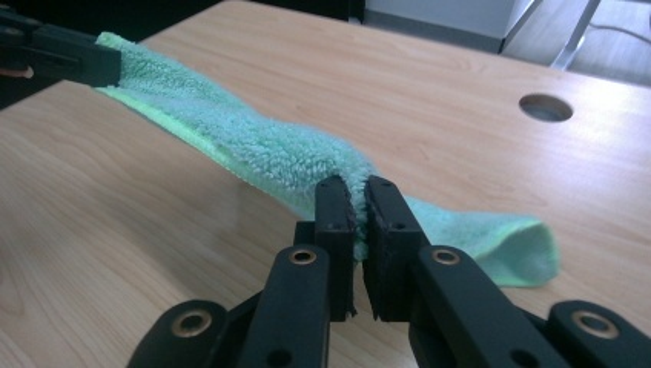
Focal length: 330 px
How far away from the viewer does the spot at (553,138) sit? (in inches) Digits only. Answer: 12.4
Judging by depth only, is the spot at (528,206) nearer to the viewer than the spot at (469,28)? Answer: yes
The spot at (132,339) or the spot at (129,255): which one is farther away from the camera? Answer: spot at (129,255)
